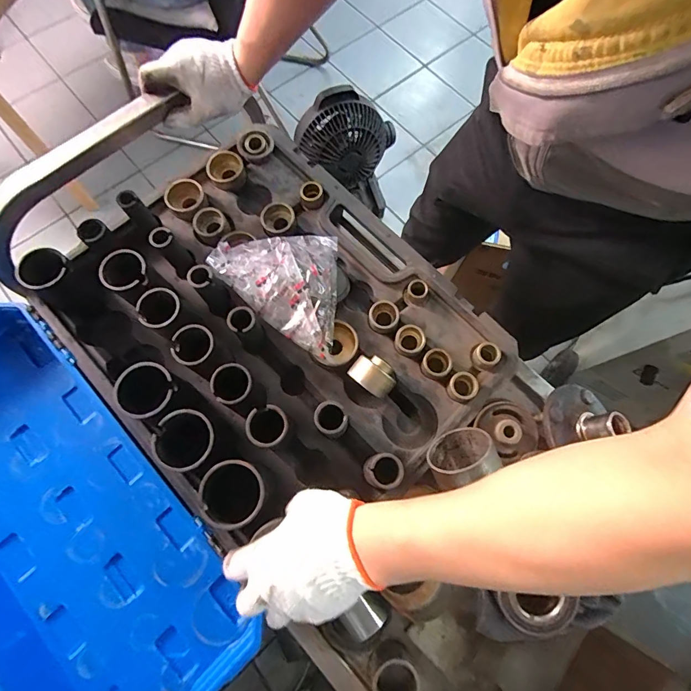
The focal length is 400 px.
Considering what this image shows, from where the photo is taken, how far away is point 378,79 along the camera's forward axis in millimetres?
1707

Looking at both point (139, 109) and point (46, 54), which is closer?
point (139, 109)

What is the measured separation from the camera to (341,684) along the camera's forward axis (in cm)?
46.9

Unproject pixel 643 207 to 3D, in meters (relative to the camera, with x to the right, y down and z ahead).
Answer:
(0.283, -0.131, 0.369)

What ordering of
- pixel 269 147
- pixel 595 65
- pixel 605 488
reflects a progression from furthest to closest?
pixel 269 147 → pixel 605 488 → pixel 595 65

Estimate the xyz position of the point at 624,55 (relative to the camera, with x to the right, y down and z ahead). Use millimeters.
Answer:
(104, -108, 144)

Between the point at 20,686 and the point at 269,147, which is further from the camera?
the point at 269,147

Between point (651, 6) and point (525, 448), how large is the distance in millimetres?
421

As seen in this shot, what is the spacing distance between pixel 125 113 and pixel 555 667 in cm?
82.4

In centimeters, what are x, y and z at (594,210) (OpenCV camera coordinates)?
(31.5, -17.0, 49.3)

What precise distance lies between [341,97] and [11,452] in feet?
3.68

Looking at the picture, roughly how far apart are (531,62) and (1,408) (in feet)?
2.27

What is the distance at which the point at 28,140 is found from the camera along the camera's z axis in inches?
61.70

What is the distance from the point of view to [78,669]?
45.4 centimetres

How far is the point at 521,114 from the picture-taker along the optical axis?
0.673 ft

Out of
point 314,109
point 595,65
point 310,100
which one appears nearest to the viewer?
point 595,65

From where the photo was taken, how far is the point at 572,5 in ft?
0.48

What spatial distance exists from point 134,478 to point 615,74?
589mm

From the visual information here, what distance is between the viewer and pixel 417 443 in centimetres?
48.6

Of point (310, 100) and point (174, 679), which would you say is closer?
point (174, 679)

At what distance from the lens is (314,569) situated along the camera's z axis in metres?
0.32

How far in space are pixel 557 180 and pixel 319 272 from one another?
0.930ft

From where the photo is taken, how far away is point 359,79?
1.70 m
